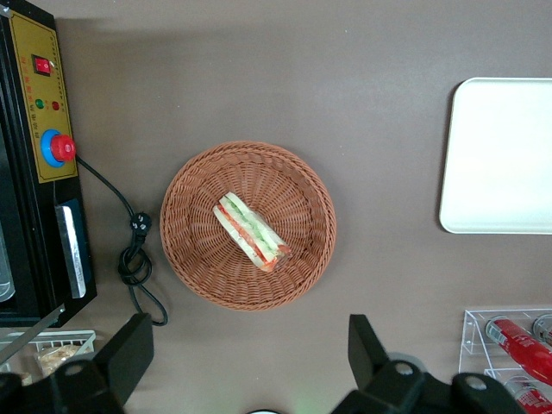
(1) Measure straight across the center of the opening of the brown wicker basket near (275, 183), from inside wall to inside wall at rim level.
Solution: roughly 27.5 centimetres
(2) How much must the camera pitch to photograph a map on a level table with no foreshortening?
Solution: roughly 12 deg
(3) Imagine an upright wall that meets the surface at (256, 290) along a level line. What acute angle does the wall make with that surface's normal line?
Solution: roughly 49 deg
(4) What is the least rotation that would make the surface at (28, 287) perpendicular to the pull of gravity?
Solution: roughly 2 deg
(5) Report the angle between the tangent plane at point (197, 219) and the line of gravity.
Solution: roughly 88 deg
